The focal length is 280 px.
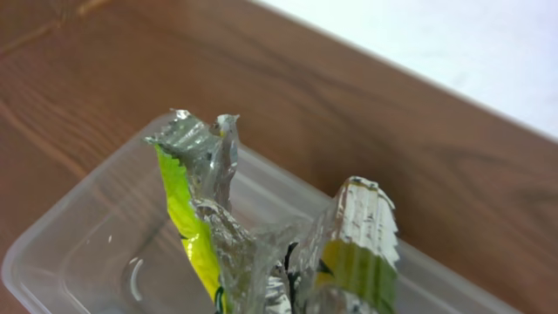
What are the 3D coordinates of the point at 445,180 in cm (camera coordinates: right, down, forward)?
(17.2, 2.4, 29.5)

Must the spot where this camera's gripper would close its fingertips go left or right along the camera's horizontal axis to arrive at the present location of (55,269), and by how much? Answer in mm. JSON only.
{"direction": "left", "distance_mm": 134}

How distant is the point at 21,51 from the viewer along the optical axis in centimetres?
36.0

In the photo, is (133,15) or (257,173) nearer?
(257,173)

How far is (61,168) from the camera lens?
0.278 meters

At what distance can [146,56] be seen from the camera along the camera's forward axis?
367 millimetres

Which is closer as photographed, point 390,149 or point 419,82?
point 390,149

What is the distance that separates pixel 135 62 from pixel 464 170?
410 millimetres

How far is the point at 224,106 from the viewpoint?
331 mm

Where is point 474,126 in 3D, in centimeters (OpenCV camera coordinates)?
(22.9, -3.6, 33.3)

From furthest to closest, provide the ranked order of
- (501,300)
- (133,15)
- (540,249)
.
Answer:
(133,15), (540,249), (501,300)

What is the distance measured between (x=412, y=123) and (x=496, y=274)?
0.170 m

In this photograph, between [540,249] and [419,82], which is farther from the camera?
[419,82]

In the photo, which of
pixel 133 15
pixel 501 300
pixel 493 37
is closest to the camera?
pixel 501 300

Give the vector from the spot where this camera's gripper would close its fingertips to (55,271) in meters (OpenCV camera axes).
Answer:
(-0.134, 0.034, 0.072)

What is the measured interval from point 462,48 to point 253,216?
289 mm

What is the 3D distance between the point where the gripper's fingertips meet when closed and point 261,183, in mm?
189

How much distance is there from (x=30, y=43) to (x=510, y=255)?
602 millimetres

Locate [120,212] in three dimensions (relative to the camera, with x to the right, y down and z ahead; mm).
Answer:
(-120, 41, 211)

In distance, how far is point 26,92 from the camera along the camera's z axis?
326 millimetres

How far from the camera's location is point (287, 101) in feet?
1.118

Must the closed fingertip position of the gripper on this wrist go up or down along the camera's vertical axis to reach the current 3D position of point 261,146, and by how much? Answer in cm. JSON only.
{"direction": "up", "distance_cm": 4.6}

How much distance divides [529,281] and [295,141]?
24.8cm

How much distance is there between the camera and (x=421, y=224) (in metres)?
0.270

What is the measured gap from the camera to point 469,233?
0.267 meters

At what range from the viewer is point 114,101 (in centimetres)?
32.5

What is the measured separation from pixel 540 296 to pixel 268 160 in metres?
0.268
